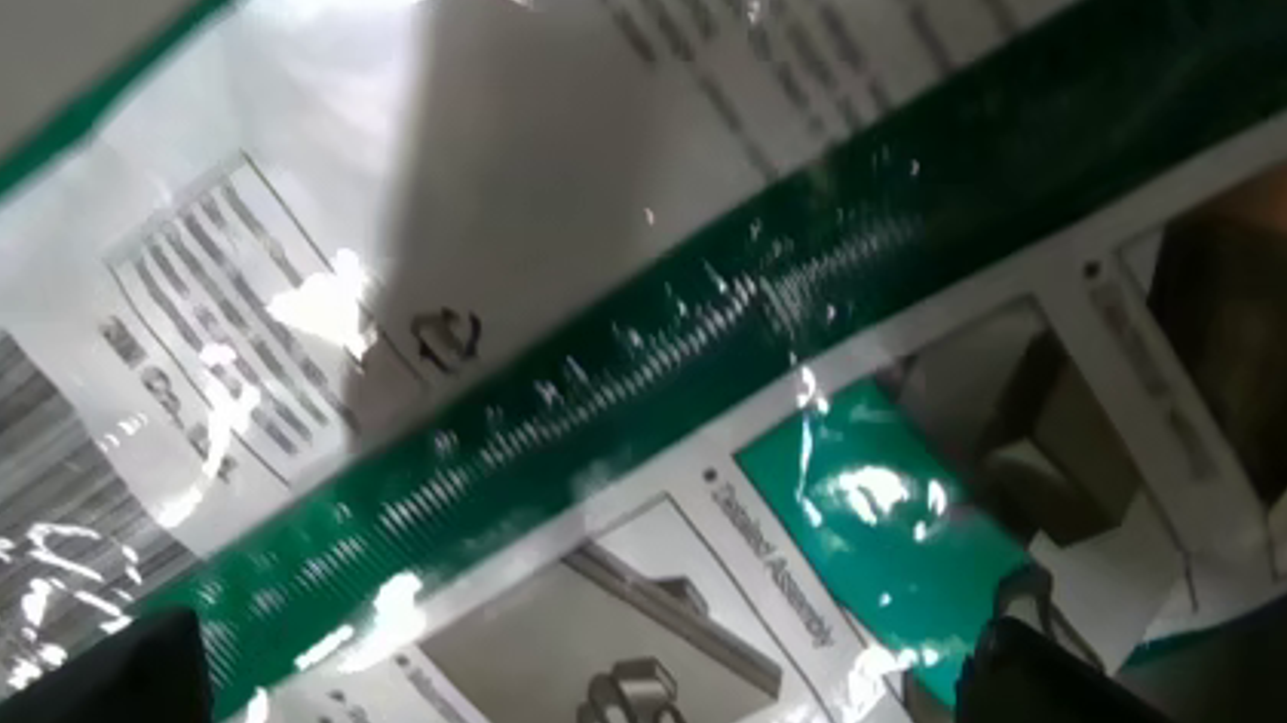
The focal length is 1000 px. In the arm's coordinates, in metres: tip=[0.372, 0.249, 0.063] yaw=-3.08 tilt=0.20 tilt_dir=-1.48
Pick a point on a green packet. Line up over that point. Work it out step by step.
Green packet: at (798, 240)
Spot straight below the gripper: (583, 537)
Offset right in the image ≈ 0.023 m
Offset up in the image ≈ 0.038 m
Image right, in the arm's axes = (cos(yaw), sin(yaw)) = (cos(-3.08), sin(-3.08)) = (-0.998, -0.062)
Image up, in the arm's axes = (-sin(yaw), cos(yaw)) = (0.062, -0.998)
Move = offset right · image right + offset up · image up = 0.023 · (-0.998, -0.062) + 0.038 · (0.062, -0.998) = (-0.021, -0.039) m
Goal = tip + move = (0.372, 0.249) + (-0.021, -0.039) = (0.351, 0.210) m
Length of the move = √((-0.021)² + (-0.039)²) = 0.044 m
Lined up already (within 0.02 m)? 0.044 ≥ 0.02, so no
